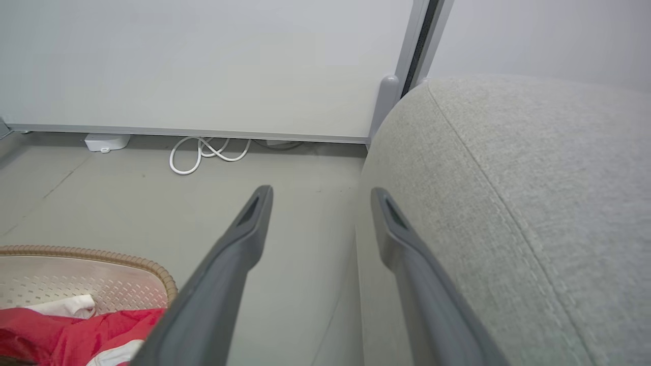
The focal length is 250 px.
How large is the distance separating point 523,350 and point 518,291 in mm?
24

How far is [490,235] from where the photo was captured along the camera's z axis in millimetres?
134

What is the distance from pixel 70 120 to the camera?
578 millimetres

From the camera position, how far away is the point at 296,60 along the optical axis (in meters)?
0.51

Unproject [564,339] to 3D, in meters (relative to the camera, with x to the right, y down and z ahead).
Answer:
(0.094, 0.062, 0.091)

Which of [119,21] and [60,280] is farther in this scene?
[119,21]

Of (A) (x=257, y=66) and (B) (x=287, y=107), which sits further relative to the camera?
(B) (x=287, y=107)

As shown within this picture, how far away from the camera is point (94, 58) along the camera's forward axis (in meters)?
0.49

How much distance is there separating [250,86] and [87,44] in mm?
326

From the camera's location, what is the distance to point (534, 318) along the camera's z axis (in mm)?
101

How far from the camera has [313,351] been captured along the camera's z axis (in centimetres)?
36.8

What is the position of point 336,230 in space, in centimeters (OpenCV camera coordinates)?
(2.5, 10.6, 53.1)

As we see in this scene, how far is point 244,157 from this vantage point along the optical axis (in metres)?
0.68

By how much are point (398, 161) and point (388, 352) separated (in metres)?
0.17

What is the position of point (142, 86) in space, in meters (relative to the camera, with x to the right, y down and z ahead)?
(-0.399, -0.207, 0.532)

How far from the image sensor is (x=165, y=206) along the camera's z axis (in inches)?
21.12

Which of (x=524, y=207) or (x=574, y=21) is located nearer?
(x=524, y=207)

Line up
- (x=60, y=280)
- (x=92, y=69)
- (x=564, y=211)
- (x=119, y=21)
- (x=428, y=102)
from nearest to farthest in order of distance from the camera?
1. (x=564, y=211)
2. (x=428, y=102)
3. (x=60, y=280)
4. (x=119, y=21)
5. (x=92, y=69)

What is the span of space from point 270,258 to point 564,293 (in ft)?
1.43

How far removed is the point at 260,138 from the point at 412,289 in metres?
0.62

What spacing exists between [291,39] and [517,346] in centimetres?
54.0

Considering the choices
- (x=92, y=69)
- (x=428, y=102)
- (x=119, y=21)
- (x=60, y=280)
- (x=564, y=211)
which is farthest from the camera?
(x=92, y=69)

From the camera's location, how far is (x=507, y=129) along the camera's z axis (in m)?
0.18
